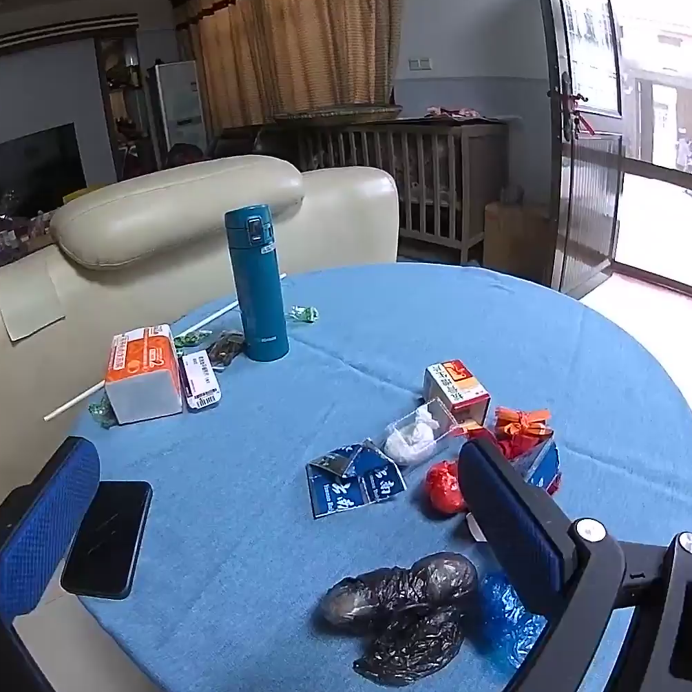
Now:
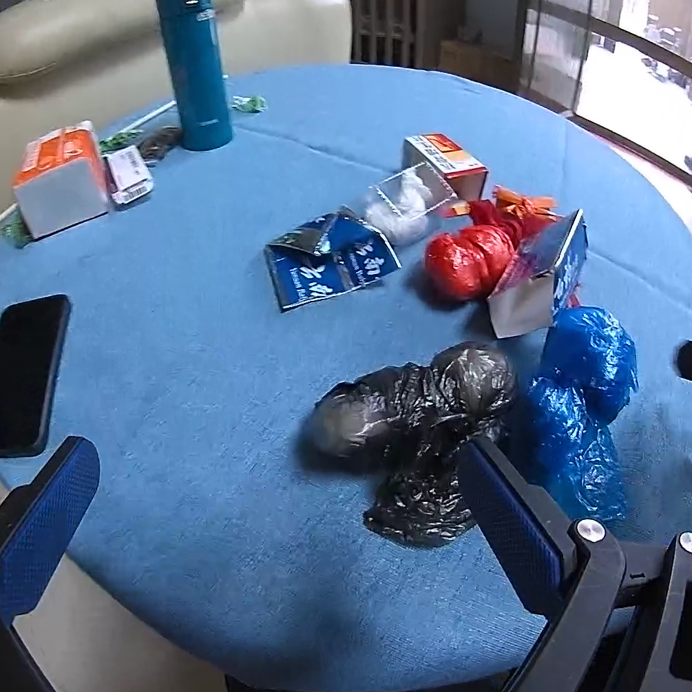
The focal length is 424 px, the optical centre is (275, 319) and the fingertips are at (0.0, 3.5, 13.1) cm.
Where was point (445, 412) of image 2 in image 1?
[413, 602]
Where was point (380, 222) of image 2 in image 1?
[395, 451]
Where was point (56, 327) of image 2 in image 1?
[141, 509]
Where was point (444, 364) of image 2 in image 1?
[418, 569]
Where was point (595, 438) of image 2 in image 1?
[530, 619]
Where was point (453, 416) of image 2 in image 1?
[418, 604]
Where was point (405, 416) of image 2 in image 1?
[384, 604]
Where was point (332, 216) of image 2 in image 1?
[358, 446]
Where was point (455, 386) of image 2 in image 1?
[423, 585]
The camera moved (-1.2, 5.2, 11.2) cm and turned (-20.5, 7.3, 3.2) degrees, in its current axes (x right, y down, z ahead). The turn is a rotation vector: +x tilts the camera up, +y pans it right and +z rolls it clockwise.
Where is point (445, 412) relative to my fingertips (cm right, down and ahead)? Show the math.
In image 1: (413, 602)
Lens distortion: too large to triangulate
Estimated depth: about 19.0 cm
Right of the camera: about 8.2 cm
Down from the camera: about 4.5 cm
From the fingertips = (right, down, depth) - fingertips = (8.2, 4.5, 19.0) - (0.0, 3.5, 13.1) = (8.2, 1.0, 5.9) cm
If I closed now, would that point be between the fingertips? no
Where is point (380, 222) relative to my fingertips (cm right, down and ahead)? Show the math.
In image 1: (395, 451)
Lens distortion: too large to triangulate
Estimated depth: about 31.9 cm
Right of the camera: about 8.2 cm
Down from the camera: about -7.6 cm
From the fingertips = (right, down, depth) - fingertips = (8.2, -7.6, 31.9) - (0.0, 3.5, 13.1) = (8.2, -11.1, 18.8) cm
If I closed now, would that point be between the fingertips? no
